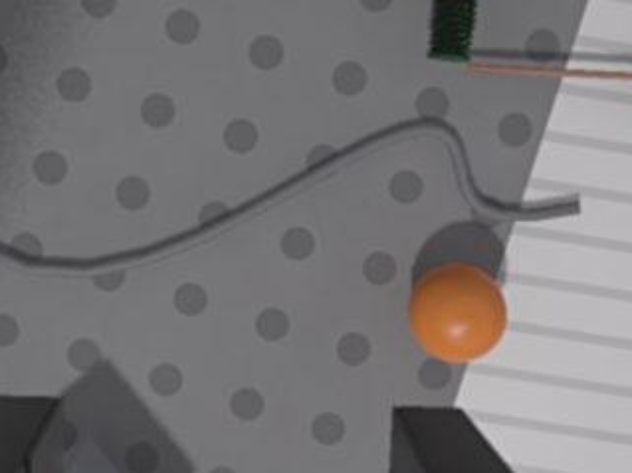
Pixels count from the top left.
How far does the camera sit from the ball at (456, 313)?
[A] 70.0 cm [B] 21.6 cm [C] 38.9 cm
[C] 38.9 cm
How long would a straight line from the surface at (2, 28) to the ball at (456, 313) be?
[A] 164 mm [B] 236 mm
[B] 236 mm
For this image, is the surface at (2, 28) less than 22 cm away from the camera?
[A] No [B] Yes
[A] No
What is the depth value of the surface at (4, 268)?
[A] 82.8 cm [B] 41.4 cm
[B] 41.4 cm
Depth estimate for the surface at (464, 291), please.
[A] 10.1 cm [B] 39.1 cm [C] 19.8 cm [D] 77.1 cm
[B] 39.1 cm
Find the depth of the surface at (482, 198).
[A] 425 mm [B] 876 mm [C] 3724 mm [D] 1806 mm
[A] 425 mm
